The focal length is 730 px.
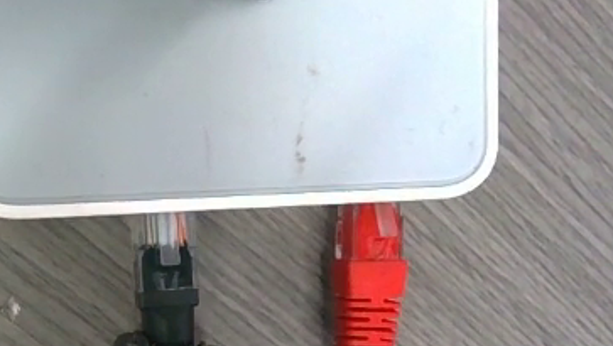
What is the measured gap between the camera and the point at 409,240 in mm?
169

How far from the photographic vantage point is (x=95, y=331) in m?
0.14

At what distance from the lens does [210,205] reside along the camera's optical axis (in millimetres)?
132

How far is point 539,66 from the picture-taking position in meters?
0.18

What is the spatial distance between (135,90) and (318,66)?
33mm

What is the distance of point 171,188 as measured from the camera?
129mm

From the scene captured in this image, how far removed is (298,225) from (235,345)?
2.9 cm

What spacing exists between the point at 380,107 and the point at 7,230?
0.246ft

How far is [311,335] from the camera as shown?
159 mm

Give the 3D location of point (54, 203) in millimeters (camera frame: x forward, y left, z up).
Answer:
(123, 44, -5)

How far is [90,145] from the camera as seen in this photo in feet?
0.41

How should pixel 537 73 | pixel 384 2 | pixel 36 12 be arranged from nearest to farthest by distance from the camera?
pixel 36 12
pixel 384 2
pixel 537 73

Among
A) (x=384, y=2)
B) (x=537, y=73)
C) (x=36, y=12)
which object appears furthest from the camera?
(x=537, y=73)

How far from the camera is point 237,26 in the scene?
0.13m

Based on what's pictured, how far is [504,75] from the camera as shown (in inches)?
7.04

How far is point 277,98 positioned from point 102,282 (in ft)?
0.17

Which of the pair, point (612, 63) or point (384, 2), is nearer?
point (384, 2)

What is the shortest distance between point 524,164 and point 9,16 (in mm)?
119

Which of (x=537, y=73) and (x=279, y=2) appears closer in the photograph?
(x=279, y=2)

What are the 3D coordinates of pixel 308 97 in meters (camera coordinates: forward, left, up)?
(0.137, 0.000, 0.013)

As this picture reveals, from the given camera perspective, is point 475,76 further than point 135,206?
Yes

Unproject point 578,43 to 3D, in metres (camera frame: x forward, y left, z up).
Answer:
(0.187, -0.062, 0.029)

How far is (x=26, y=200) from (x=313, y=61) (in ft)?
0.19
